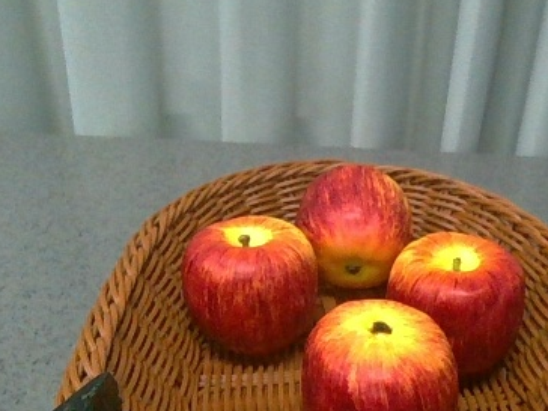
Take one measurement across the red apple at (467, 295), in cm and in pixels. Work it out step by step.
Physical size: about 6.9 cm
Edge pixels: (418, 239), (511, 345)
Size in pixels = sqrt((511 - 418)^2 + (345 - 239)^2) = 141 px
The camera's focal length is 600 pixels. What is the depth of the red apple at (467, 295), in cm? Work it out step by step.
Depth = focal length * physical size / size in pixels = 600 * 6.9 / 141 = 29.4 cm
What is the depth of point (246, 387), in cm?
30.5
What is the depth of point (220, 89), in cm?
62.9
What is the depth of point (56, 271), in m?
0.41
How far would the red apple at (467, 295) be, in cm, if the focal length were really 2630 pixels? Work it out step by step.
Depth = focal length * physical size / size in pixels = 2630 * 6.9 / 141 = 128.7 cm
